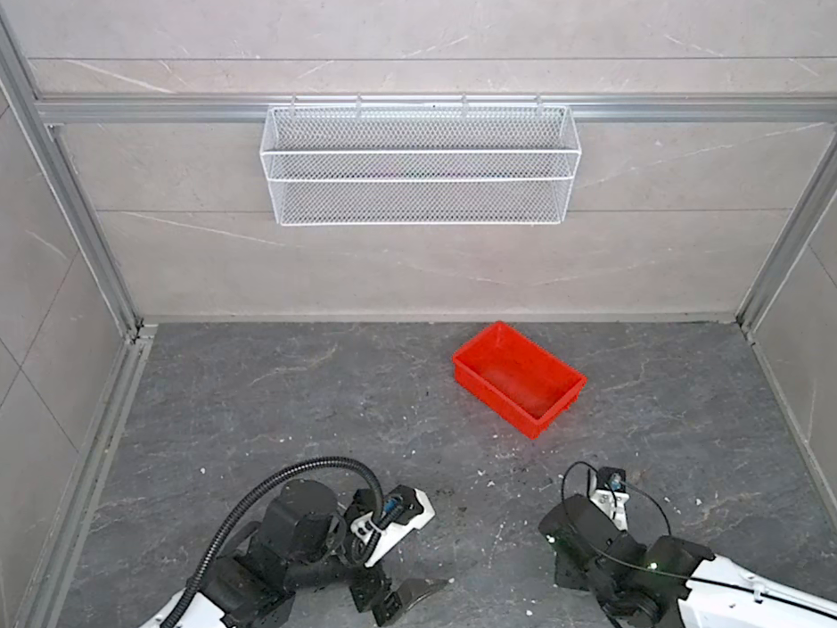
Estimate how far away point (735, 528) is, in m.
0.964
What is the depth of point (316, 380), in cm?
115.1
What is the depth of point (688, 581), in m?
0.576
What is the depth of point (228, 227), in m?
1.113
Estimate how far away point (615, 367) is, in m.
1.173
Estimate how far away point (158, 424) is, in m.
1.085
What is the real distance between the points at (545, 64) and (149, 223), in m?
0.689
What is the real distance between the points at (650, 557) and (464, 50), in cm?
69.2
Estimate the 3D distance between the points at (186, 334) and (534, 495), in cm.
70.0
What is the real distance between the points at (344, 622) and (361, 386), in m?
0.409
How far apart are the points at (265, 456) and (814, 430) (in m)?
0.929
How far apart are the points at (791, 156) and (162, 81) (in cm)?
96.1
